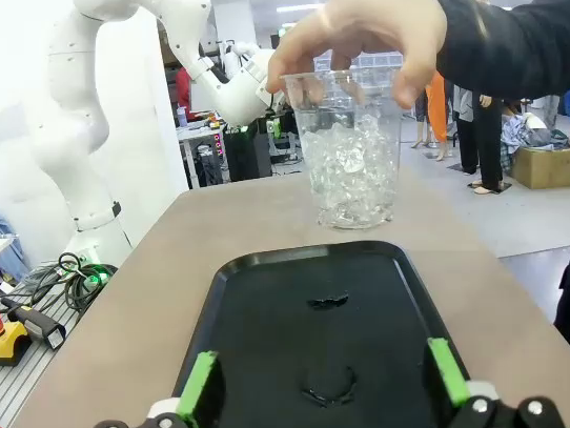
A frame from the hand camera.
<question>Of the two, point (45, 236) and point (96, 135), which is closest to the camera?</question>
<answer>Point (96, 135)</answer>
<question>If you measured from the camera, would point (161, 387) or point (123, 198) be closer?</question>
<answer>Point (161, 387)</answer>
<question>Is point (554, 29) nearer the camera than point (543, 215) is? Reply YES or NO.</question>
<answer>YES</answer>
